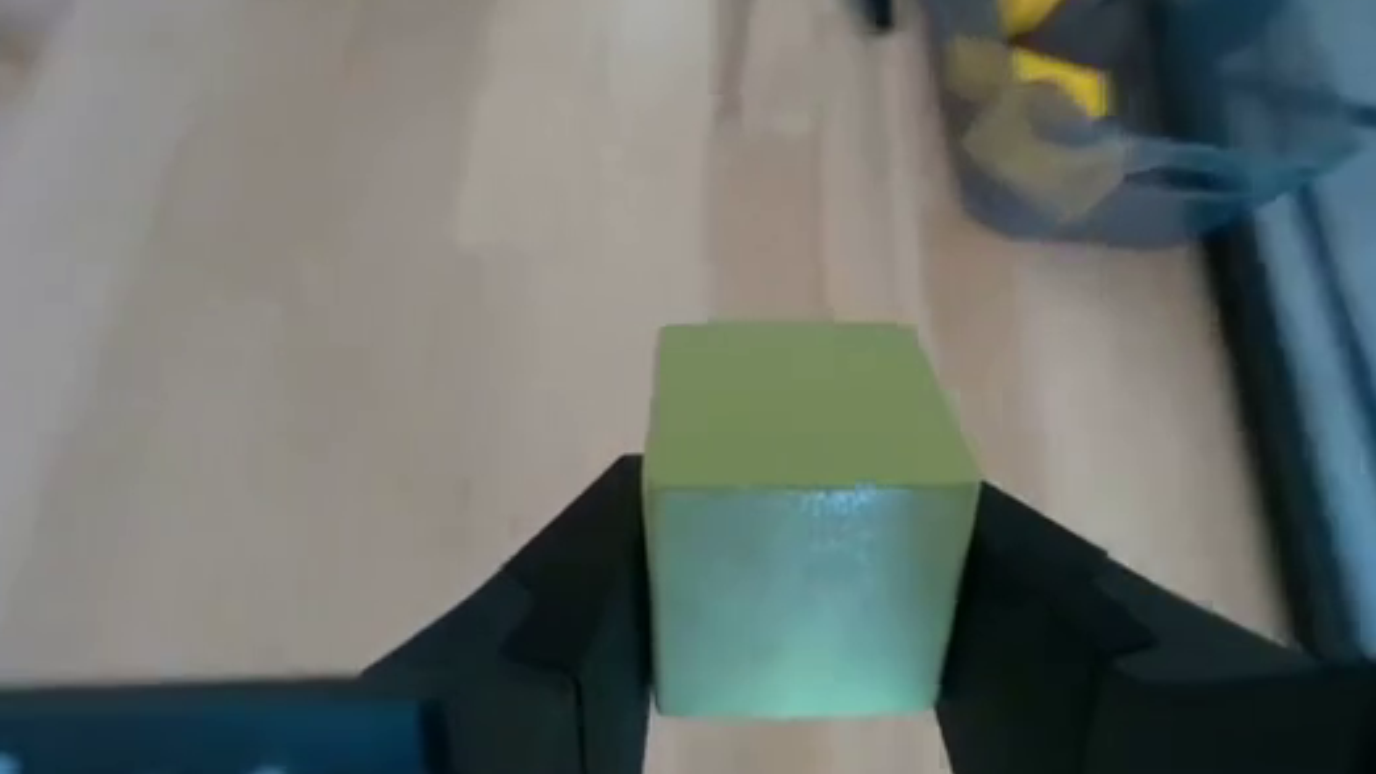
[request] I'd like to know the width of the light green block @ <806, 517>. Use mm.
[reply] 31
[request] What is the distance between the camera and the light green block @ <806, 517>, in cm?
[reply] 8
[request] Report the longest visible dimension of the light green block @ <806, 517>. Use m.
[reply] 0.04
